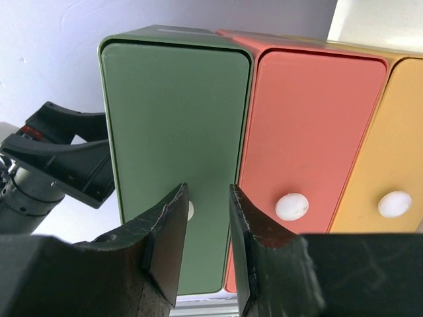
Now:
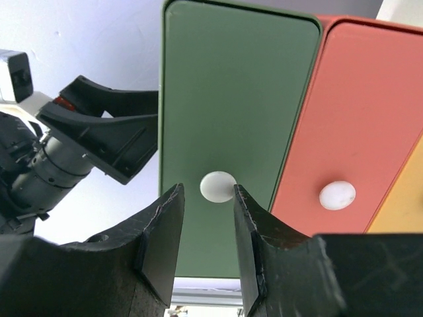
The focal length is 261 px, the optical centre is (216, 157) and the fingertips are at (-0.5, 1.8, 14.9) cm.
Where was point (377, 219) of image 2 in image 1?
[335, 224]
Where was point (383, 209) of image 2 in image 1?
[338, 215]
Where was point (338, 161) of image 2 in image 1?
[290, 174]
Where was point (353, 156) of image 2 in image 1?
[304, 169]
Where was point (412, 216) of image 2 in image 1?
[366, 219]
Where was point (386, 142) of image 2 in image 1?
[332, 154]
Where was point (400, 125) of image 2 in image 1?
[342, 139]
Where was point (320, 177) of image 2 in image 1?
[274, 190]
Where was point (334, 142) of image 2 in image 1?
[284, 158]
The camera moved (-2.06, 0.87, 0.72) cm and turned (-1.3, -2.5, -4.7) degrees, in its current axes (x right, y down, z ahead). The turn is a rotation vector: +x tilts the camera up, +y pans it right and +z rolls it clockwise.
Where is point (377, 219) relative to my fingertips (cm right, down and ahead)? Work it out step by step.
In image 1: (335, 224)
Lens distortion: small
With the camera's turn undone = (335, 224) rotated by (1.3, 2.5, 4.7) degrees = (342, 229)
Parallax in x = 342 - 377 = -35 px
Pixels from centre = 342 - 216 = 126 px
Depth = (focal length * move right - pixels from centre * move ahead) / parallax = (261 * (-2.06) - 126 * 0.72) / (-35) = (-537.66 - 90.72) / (-35) = -628.38 / (-35) = 18.0 cm
Right of the camera ≈ 11.3 cm
Down from the camera ≈ 4.4 cm
Offset = (right, down, depth) - fingertips = (11.3, 4.4, 18.0) - (-0.5, 1.8, 14.9) = (11.8, 2.6, 3.1) cm
Between the fingers? no
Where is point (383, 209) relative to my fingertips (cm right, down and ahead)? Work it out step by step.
In image 1: (338, 215)
Lens distortion: small
With the camera's turn undone = (338, 215) rotated by (1.3, 2.5, 4.7) degrees = (346, 220)
Parallax in x = 346 - 383 = -37 px
Pixels from centre = 346 - 216 = 130 px
Depth = (focal length * move right - pixels from centre * move ahead) / parallax = (261 * (-2.06) - 130 * 0.72) / (-37) = (-537.66 - 93.6) / (-37) = -631.26 / (-37) = 17.1 cm
Right of the camera ≈ 11.1 cm
Down from the camera ≈ 3.5 cm
Offset = (right, down, depth) - fingertips = (11.1, 3.5, 17.1) - (-0.5, 1.8, 14.9) = (11.6, 1.7, 2.2) cm
Between the fingers? no
